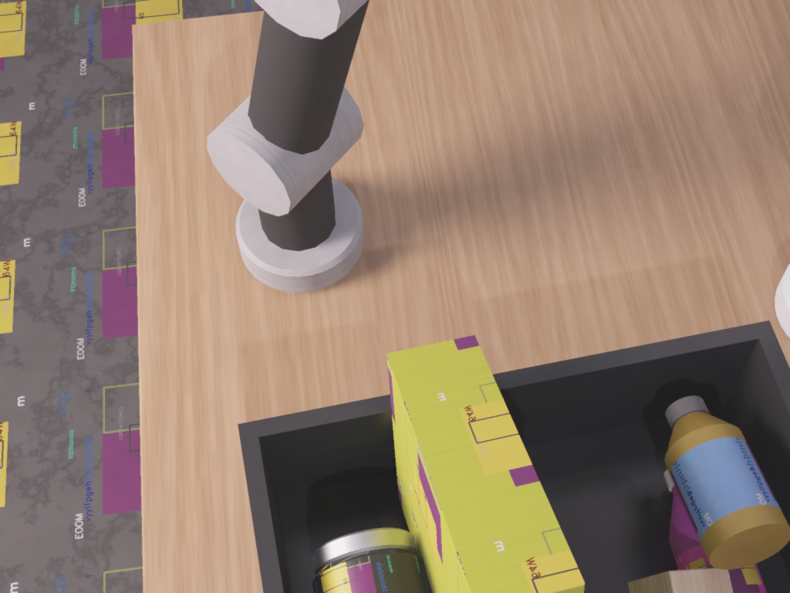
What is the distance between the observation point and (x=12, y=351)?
2033mm

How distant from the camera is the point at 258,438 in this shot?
843mm

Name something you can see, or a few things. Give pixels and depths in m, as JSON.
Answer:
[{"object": "jar", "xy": [370, 564], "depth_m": 0.802}]

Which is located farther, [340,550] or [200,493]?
[200,493]

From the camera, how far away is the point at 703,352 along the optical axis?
87.5cm

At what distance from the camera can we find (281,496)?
37.11 inches

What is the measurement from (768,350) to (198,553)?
459mm

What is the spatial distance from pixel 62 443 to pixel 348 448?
117.6 centimetres

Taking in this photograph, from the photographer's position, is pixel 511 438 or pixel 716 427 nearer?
pixel 511 438

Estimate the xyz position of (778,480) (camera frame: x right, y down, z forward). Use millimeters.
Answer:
(288, 138, 888)

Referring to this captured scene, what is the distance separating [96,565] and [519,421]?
3.693 ft

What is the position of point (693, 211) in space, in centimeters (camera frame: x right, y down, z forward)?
(27.2, -7.7, 107.8)

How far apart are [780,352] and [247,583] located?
17.20 inches

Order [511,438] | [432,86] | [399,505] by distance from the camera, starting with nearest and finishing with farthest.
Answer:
[511,438] → [399,505] → [432,86]

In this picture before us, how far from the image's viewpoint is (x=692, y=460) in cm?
83.0

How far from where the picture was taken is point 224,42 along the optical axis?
1194mm

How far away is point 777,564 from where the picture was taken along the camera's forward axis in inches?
35.74

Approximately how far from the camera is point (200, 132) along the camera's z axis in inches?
44.70
